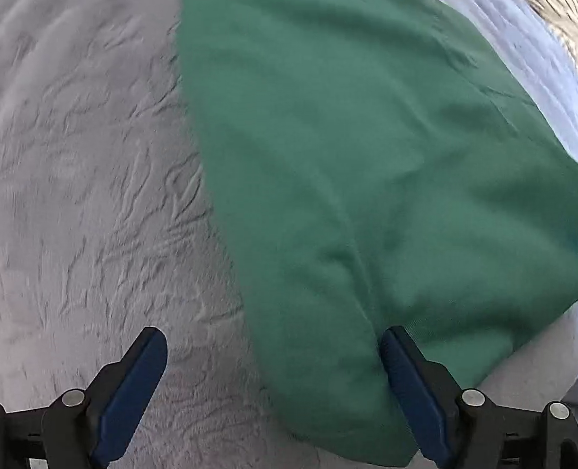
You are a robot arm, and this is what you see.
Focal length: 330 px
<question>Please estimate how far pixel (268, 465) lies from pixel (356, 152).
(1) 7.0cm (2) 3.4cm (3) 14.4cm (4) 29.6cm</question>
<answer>3</answer>
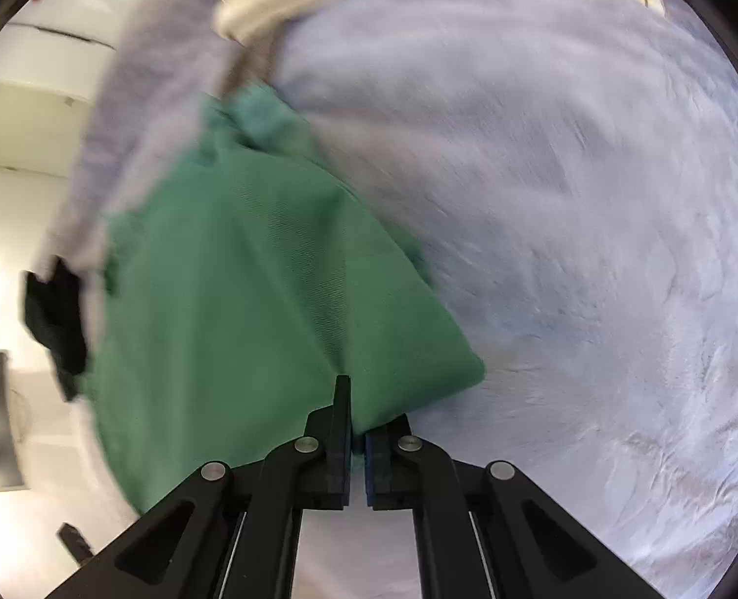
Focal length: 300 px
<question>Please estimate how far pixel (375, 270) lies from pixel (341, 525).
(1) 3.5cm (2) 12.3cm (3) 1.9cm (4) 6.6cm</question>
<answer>2</answer>
